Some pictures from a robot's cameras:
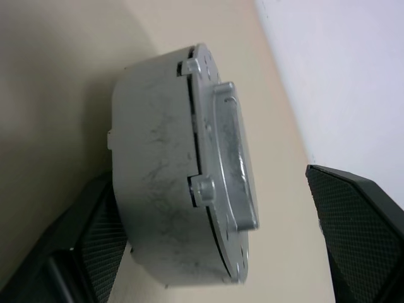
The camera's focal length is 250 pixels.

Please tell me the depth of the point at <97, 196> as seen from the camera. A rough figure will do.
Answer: Roughly 7 centimetres
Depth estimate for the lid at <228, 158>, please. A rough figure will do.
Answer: Roughly 9 centimetres
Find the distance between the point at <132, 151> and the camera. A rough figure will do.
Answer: Roughly 7 centimetres
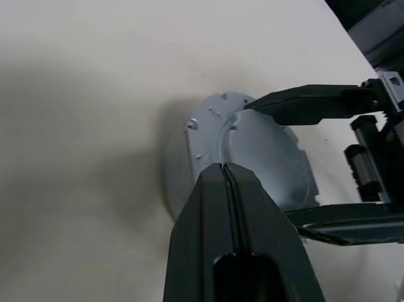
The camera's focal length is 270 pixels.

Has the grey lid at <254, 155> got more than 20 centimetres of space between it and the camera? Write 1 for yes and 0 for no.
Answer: 0
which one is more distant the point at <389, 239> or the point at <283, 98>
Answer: The point at <283, 98>
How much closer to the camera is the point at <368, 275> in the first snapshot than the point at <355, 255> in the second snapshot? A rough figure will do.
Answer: 15 centimetres
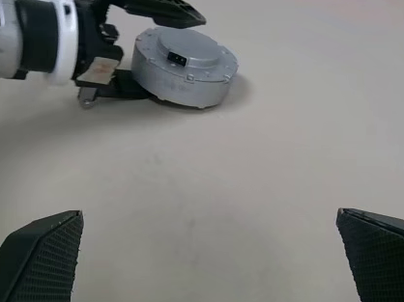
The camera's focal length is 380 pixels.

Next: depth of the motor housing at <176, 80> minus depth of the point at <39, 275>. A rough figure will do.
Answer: Roughly 23 centimetres
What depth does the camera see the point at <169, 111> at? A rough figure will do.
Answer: Roughly 32 centimetres
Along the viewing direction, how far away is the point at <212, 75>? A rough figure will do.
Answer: Roughly 31 centimetres
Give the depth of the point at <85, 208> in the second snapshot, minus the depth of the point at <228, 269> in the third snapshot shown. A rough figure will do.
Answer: -8 centimetres
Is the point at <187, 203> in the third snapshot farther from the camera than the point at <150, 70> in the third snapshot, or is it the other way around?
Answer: The point at <150, 70> in the third snapshot
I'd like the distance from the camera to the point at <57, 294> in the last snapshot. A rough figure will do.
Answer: Roughly 8 centimetres
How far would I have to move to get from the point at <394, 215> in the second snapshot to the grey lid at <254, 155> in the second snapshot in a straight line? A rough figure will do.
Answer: Roughly 7 centimetres
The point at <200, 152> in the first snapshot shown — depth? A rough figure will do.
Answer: Roughly 7 centimetres
